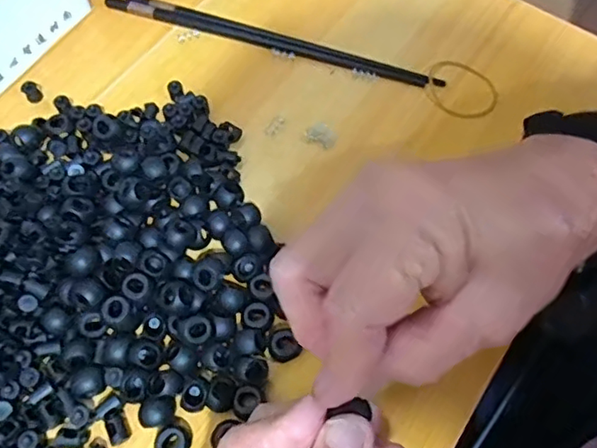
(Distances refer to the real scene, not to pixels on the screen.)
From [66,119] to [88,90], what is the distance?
3.5 centimetres

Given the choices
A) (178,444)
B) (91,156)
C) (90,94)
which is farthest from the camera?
(90,94)

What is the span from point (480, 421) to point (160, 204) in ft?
0.902

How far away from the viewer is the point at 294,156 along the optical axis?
14.07 inches

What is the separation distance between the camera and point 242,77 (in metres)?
0.385

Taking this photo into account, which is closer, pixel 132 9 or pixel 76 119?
pixel 76 119

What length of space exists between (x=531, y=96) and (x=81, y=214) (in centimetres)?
29.6

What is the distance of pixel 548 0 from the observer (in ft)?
3.840

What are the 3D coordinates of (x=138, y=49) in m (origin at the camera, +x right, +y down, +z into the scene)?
(-0.114, -0.124, 0.395)

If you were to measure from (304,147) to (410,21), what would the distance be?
13.1 cm

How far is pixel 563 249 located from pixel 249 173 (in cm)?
20.3

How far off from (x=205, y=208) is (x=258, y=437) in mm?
146

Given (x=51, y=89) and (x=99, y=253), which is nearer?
(x=99, y=253)

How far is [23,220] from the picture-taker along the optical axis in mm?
320

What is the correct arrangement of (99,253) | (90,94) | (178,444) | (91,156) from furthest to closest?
(90,94), (91,156), (99,253), (178,444)

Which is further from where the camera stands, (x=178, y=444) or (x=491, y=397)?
(x=491, y=397)

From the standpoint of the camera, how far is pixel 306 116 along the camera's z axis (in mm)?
370

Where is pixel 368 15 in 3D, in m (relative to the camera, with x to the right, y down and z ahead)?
(0.051, -0.153, 0.406)

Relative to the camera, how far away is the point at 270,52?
391 millimetres

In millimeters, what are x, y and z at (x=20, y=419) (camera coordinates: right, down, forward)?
(-137, 96, 280)

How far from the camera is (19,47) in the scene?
37.0 centimetres

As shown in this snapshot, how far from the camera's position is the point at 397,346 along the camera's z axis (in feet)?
0.684

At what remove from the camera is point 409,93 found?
0.380 meters
